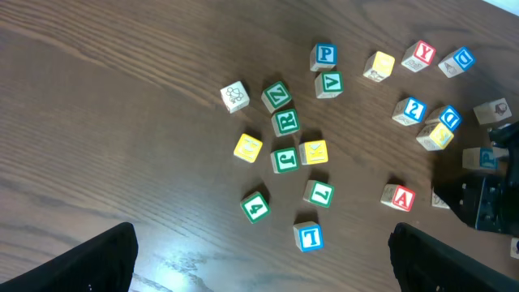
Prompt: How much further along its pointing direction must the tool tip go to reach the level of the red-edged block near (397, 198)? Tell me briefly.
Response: Approximately 22.8 cm.

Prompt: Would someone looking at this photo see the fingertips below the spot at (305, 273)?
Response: No.

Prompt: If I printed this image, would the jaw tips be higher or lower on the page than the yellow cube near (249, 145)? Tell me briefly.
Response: The jaw tips are lower in the image.

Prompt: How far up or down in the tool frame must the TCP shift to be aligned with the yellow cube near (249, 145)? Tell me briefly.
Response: You'd move 8.2 cm down.

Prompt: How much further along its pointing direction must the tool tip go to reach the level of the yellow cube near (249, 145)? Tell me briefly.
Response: Approximately 24.4 cm.

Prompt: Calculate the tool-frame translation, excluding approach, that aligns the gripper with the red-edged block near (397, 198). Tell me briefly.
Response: Shift 19.2 cm to the right and 15.5 cm down.

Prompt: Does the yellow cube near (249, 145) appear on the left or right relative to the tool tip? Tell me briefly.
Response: The answer is left.

